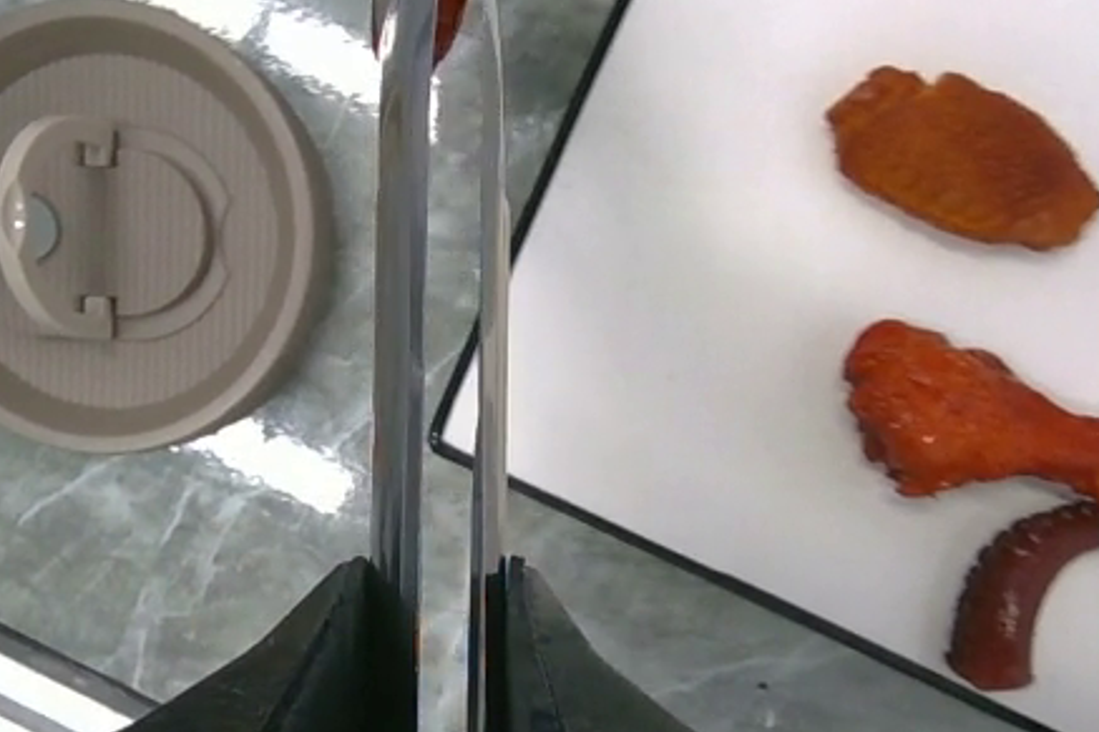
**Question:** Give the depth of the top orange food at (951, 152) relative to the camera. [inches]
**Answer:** It's roughly 9.0 in from the lens.

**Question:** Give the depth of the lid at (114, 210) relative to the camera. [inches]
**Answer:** It's roughly 9.9 in from the lens.

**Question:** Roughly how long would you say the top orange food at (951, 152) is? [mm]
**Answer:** 64 mm, roughly.

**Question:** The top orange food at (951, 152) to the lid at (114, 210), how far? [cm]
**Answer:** The distance is about 20.5 cm.

